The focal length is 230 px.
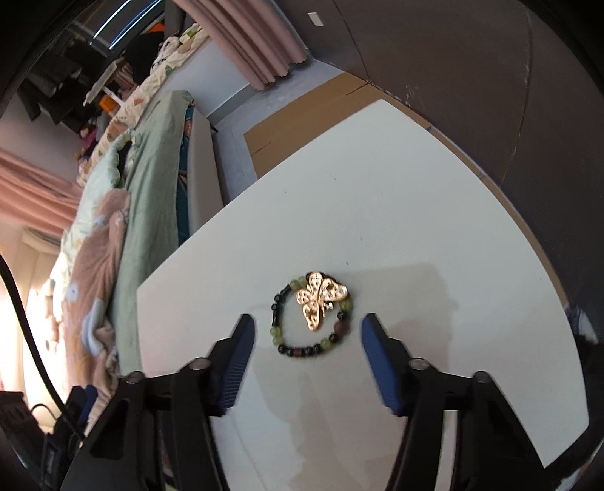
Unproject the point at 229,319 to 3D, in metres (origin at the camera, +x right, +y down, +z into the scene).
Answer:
(-0.069, 0.054, 0.201)

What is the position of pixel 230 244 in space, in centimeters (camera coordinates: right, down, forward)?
(-7.6, -1.6, 22.8)

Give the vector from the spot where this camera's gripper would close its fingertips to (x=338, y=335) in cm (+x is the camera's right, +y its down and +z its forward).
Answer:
(2.1, 1.4, 1.9)

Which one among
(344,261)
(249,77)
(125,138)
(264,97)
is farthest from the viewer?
(264,97)

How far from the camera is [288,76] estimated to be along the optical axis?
117.6 cm

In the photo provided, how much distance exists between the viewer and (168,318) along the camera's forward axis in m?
0.246

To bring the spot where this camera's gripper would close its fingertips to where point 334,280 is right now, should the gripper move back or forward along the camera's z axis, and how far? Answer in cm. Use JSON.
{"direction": "forward", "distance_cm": 3.1}

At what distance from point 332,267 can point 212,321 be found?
5.10 inches

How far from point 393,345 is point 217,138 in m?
1.545

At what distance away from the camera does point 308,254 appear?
0.182 meters

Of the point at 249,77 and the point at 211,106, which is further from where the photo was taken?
the point at 211,106

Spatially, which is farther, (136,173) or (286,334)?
(136,173)

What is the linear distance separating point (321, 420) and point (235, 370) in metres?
0.096

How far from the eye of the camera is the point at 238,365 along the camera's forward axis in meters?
0.087

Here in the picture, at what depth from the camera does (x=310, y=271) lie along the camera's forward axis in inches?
6.96

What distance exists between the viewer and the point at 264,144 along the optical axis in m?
0.997

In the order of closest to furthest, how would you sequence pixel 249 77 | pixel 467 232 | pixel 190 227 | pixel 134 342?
1. pixel 467 232
2. pixel 134 342
3. pixel 190 227
4. pixel 249 77

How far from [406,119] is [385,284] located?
153mm

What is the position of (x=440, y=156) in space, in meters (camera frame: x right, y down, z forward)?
(0.107, -0.082, 0.148)

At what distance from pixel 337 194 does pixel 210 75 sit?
1.546 m

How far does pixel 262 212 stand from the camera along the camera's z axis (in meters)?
0.220

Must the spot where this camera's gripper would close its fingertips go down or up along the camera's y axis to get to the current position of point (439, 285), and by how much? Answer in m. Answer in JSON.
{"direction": "up", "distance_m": 0.020}

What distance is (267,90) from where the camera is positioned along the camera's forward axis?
1217 mm

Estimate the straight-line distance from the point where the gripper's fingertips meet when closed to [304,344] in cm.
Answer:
4.1

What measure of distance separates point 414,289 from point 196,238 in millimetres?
242

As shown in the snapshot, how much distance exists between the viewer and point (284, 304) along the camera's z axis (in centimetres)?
17.9

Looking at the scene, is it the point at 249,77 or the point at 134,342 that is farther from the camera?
the point at 249,77
